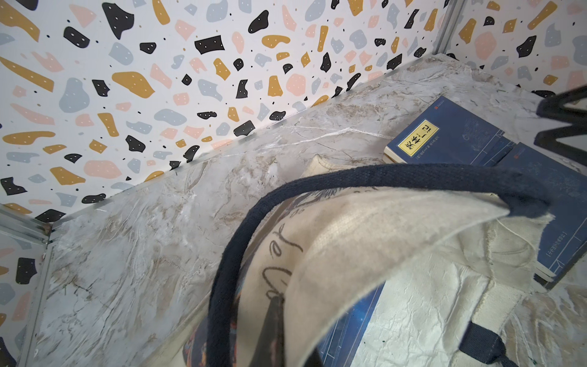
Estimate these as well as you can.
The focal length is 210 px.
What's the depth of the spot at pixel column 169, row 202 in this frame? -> 17.8 inches
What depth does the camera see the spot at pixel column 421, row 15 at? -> 22.1 inches
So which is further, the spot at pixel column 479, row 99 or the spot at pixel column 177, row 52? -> The spot at pixel column 479, row 99
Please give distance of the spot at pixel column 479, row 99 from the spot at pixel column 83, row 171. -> 36.3 inches
